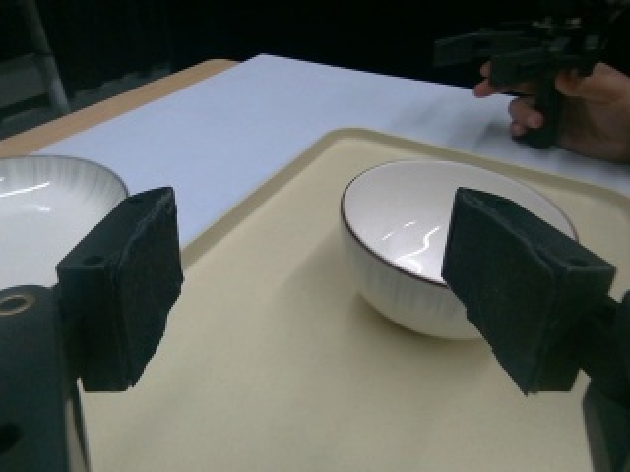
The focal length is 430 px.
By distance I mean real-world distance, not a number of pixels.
Operator: Quick check: how far is pixel (x=412, y=284) from pixel (x=312, y=217)? Answer in a sentence.
Robot: A string stretched from pixel (x=412, y=284) to pixel (x=312, y=217) would measure 14.7 cm.
Operator: how about pixel (x=312, y=217), is it farther than 64 cm from the camera
Answer yes or no.
Robot: no
Operator: How far does pixel (x=164, y=423) lie from the point of view of this shot? Tell me briefly.
Robot: The distance from the camera to pixel (x=164, y=423) is 18.8 cm.
Operator: From the camera, how far is pixel (x=158, y=93)? Answer in a sentence.
Robot: Relative to the camera, pixel (x=158, y=93) sits at a depth of 58.5 cm.
Operator: When you look at this picture and think about how far things are from the camera, which would you say is nearer, pixel (x=593, y=83) or pixel (x=412, y=284)? Answer in a sentence.
Robot: Of pixel (x=593, y=83) and pixel (x=412, y=284), the one in front from the camera's view is pixel (x=412, y=284).
Operator: Guess how far pixel (x=595, y=284) is from the lens. Tell me briefly.
Robot: The camera sees pixel (x=595, y=284) at a depth of 7.6 cm.
Operator: From the viewpoint of this shot, is pixel (x=188, y=28) under 90 cm away? Answer yes or no.
Robot: no
